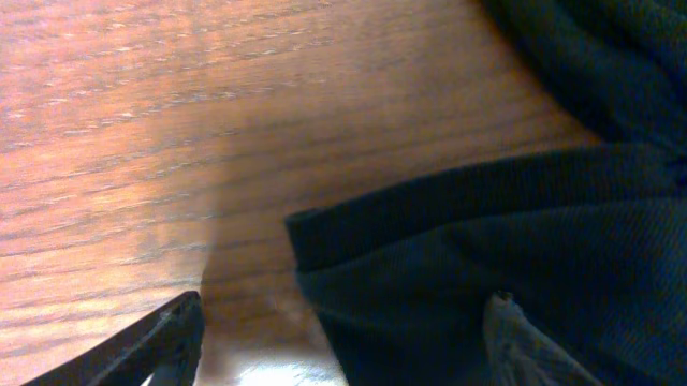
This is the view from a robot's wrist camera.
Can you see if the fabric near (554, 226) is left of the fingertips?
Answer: No
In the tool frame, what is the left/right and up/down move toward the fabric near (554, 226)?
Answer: 5.6 centimetres to the right, 2.6 centimetres up
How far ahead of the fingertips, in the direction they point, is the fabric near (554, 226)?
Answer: Approximately 0.6 centimetres
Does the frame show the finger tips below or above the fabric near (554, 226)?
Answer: Below
